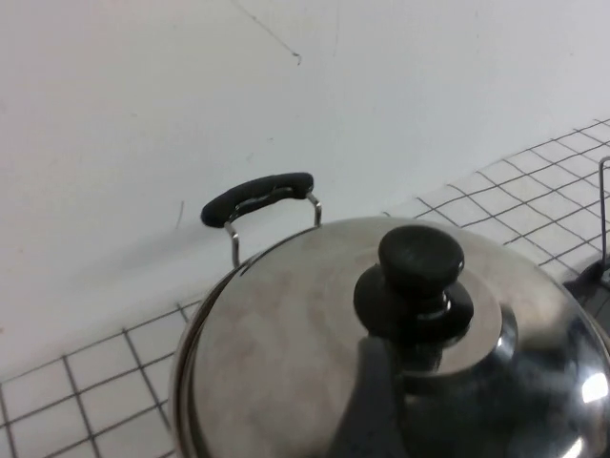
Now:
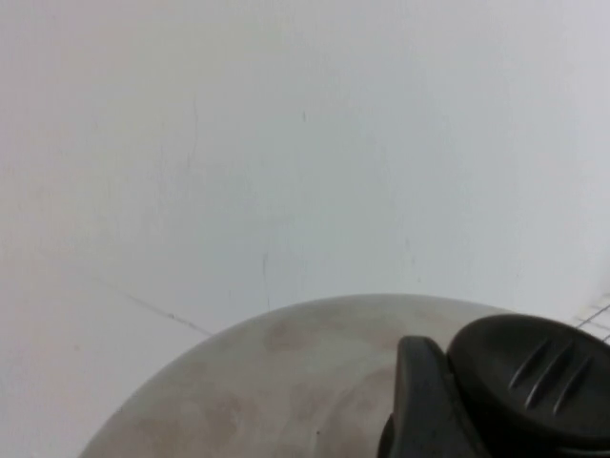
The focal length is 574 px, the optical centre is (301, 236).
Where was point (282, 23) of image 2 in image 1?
out of view
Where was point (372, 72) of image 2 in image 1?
out of view
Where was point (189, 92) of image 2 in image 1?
out of view
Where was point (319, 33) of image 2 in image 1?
out of view
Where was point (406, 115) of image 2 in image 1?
out of view
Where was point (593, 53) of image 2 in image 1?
out of view
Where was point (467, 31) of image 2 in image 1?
out of view
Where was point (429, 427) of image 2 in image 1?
on the gripper
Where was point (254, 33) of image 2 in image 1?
out of view
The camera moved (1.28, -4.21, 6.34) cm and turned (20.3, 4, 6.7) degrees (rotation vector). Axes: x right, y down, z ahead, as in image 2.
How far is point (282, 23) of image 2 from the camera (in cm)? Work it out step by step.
Match in image 1: out of view, so can't triangulate
Estimated depth ≈ 35.9 cm
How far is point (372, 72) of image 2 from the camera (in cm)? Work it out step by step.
Match in image 1: out of view, so can't triangulate
Estimated depth ≈ 39.7 cm
